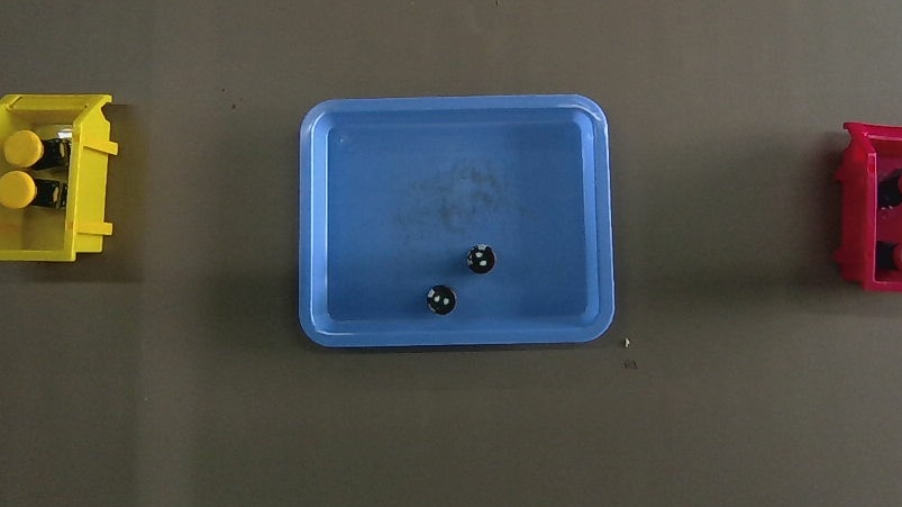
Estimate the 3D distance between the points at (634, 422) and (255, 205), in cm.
47.4
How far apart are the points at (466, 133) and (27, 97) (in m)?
0.489
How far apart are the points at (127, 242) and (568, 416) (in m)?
0.516
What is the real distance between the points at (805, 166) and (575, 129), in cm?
25.8
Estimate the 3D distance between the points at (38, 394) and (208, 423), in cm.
18.2
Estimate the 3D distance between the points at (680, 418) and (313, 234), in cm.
44.0
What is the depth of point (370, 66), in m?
0.874
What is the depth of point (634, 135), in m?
0.862
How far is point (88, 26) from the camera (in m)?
0.877
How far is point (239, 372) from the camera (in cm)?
83.8
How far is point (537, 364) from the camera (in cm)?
83.6
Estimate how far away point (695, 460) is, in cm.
81.8
